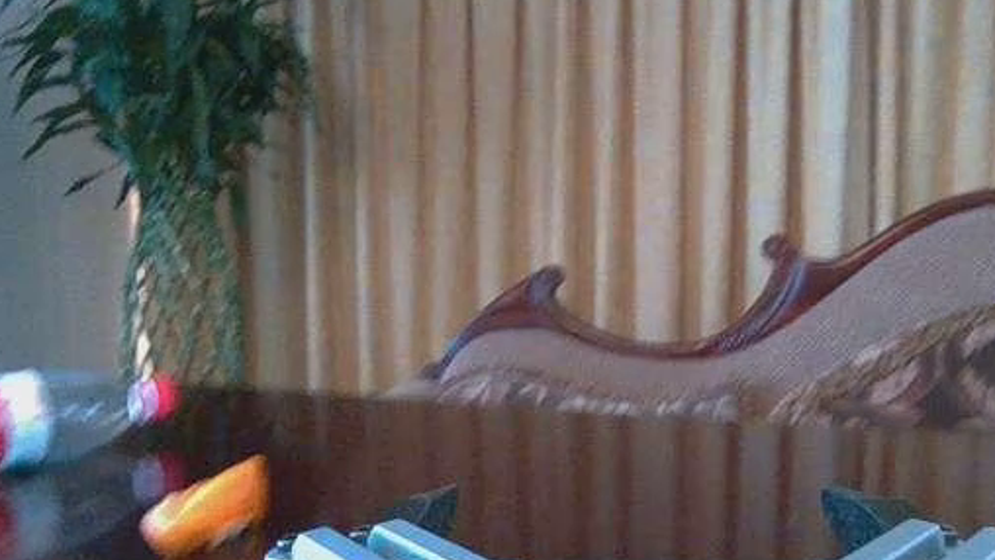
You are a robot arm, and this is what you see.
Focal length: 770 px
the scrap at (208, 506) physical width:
1.3 in
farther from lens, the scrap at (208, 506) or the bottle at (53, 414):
The bottle
